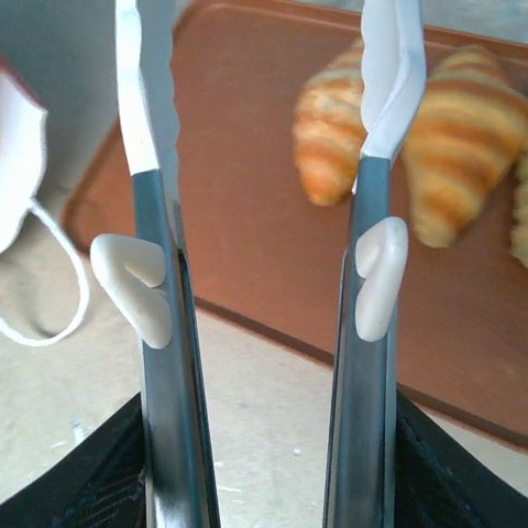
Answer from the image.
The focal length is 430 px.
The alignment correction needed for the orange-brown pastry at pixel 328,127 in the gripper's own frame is 4 centimeters to the right and 2 centimeters up.
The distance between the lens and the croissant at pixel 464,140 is 26 centimeters.
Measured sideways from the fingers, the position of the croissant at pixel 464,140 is 12 centimeters to the right.
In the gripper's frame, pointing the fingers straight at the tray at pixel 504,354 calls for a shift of 14 centimeters to the right and 9 centimeters down.
